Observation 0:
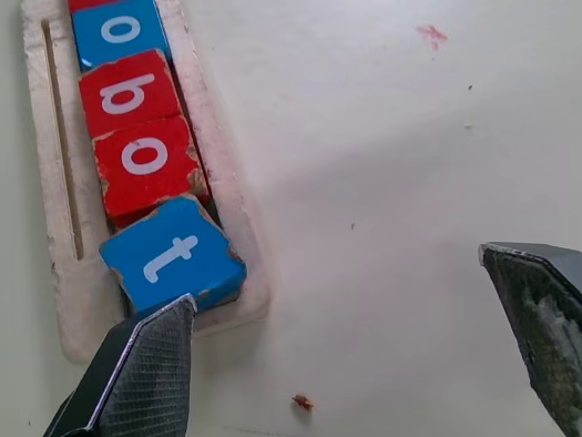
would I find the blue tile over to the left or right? left
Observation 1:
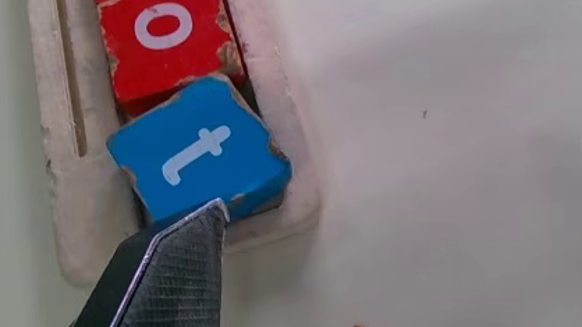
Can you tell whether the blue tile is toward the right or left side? left
